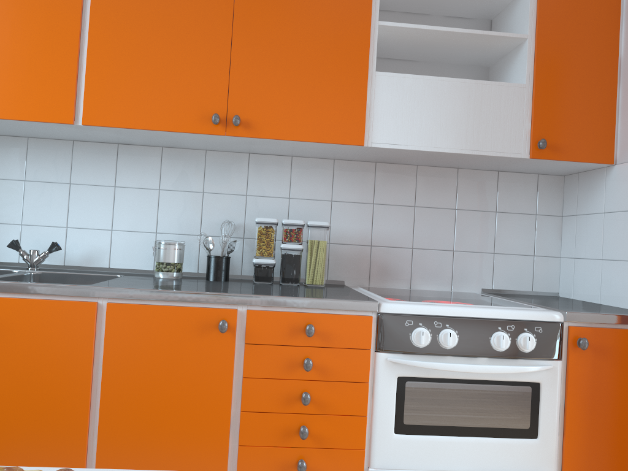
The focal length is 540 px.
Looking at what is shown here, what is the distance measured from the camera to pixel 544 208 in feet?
8.09

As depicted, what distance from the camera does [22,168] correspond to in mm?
2294

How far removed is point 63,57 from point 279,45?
79 centimetres

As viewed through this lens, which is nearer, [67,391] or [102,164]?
[67,391]

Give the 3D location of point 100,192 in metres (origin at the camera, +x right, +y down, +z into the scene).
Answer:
(-0.84, -0.16, 2.32)

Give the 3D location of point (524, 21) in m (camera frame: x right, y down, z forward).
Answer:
(0.90, -0.82, 2.15)

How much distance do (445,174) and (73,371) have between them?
1695 millimetres

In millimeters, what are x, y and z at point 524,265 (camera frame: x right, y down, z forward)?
(1021, 164, 2451)

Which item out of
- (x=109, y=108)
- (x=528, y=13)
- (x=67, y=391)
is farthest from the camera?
(x=528, y=13)

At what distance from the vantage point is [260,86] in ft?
6.62

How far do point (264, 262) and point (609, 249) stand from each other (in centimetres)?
135

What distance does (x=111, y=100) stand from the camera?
77.8 inches

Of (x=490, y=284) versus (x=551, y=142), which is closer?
(x=551, y=142)

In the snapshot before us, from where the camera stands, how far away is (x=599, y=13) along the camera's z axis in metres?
2.12

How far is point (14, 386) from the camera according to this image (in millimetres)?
1629

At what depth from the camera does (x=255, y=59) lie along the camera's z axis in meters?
2.02

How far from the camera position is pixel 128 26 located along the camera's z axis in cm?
199

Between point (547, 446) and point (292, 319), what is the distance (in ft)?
3.02

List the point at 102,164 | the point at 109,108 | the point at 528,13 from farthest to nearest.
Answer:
the point at 102,164 → the point at 528,13 → the point at 109,108

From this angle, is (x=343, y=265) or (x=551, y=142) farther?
(x=343, y=265)

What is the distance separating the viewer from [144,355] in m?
1.66

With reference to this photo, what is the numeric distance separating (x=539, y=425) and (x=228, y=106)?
152 centimetres

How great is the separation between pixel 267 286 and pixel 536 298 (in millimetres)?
1126
